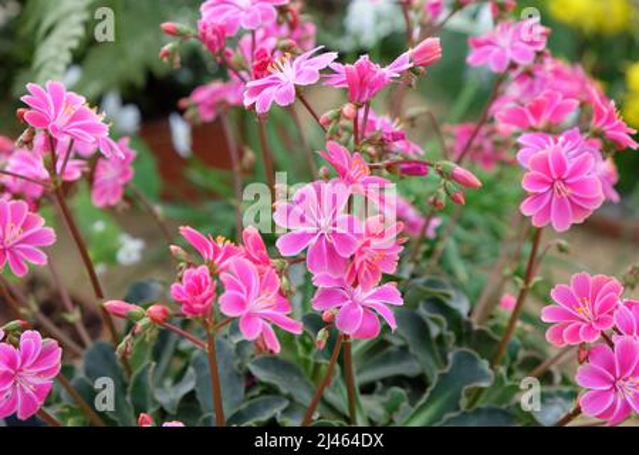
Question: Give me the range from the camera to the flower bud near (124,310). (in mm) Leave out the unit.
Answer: 462

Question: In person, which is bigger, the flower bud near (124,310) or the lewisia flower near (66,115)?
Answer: lewisia flower

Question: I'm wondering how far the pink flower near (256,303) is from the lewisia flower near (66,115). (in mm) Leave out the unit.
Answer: 97

